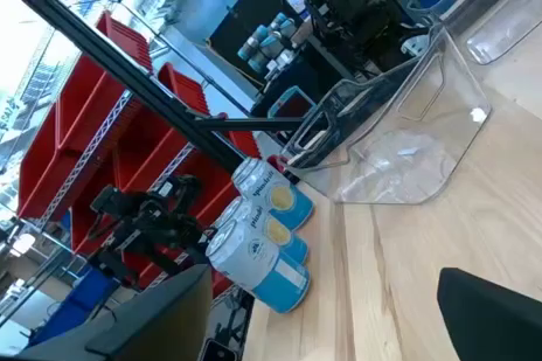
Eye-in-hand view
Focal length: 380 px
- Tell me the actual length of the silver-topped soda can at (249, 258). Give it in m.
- about 0.13 metres
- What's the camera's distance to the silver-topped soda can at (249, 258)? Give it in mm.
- about 428 millimetres
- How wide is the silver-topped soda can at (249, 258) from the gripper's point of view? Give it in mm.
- about 63 millimetres
